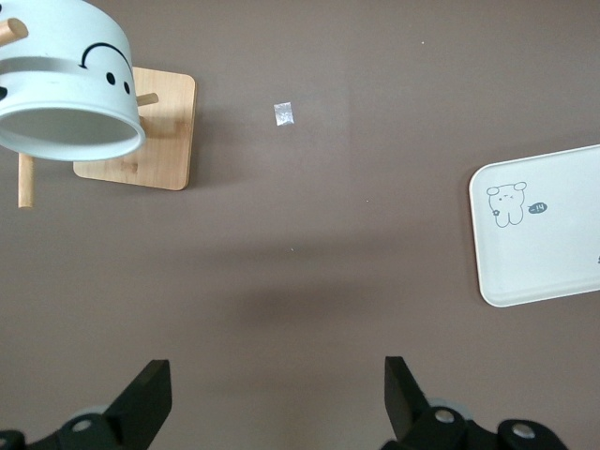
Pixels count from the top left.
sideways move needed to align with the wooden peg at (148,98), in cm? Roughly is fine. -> 15 cm to the left.
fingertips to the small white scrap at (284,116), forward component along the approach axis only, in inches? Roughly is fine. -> About 15 in.
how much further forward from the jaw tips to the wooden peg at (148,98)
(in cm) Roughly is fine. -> About 22 cm.
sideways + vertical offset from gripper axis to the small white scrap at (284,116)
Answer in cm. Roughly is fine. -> 2 cm to the left, 19 cm up.
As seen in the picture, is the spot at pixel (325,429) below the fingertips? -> Yes.
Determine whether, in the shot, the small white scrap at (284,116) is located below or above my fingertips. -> Above.
